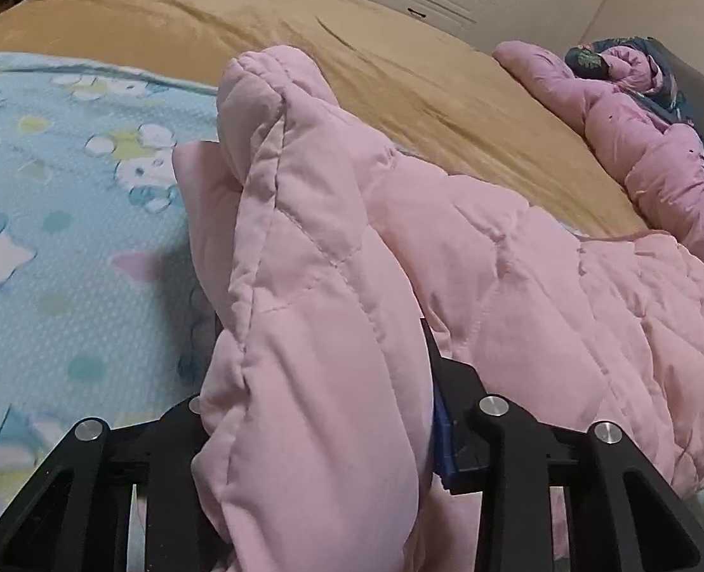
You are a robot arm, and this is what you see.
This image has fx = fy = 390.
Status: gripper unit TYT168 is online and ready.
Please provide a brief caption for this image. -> Robotic gripper grasping a padded textile
For this image, is the camera closer to the spot at (242, 246) or not, when compared with the spot at (577, 94)? Yes or no? -> Yes
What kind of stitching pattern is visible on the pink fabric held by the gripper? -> A quilted diamond pattern
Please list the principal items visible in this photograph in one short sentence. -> The photograph shows quilted fabric held by a black gripper, a printed light blue cloth, a tan bed covering, and a bundled puffy item in the background.
Nearer to camera: the spot at (154, 378), or the tan bedspread at (285, 17)? -> spot at (154, 378)
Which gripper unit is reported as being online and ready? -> Unit TYT168
What is the distance between the camera and the spot at (111, 129) (millimetres)? Leave out the unit. -> 285
